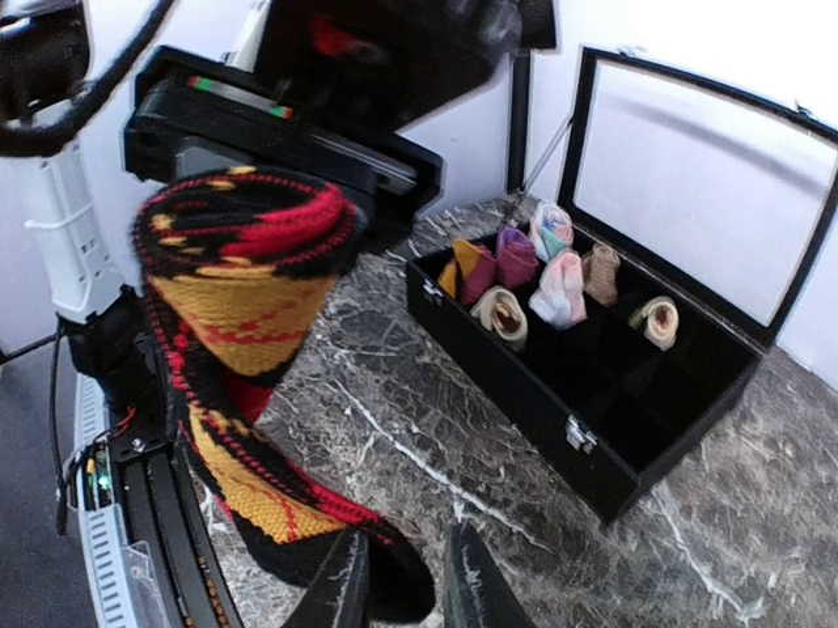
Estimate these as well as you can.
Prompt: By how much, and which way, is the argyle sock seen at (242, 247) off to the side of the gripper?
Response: 0.025 m left

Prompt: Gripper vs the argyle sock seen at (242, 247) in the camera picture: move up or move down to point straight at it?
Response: Up

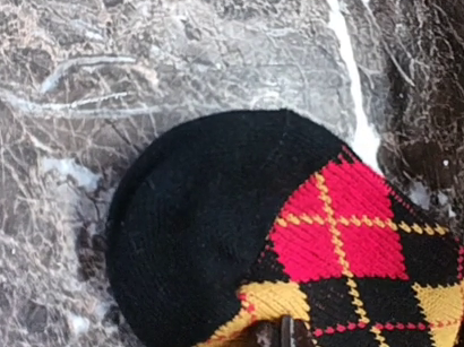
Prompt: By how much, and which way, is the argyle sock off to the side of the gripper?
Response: 0.008 m left

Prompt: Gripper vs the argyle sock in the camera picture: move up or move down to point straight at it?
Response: Up

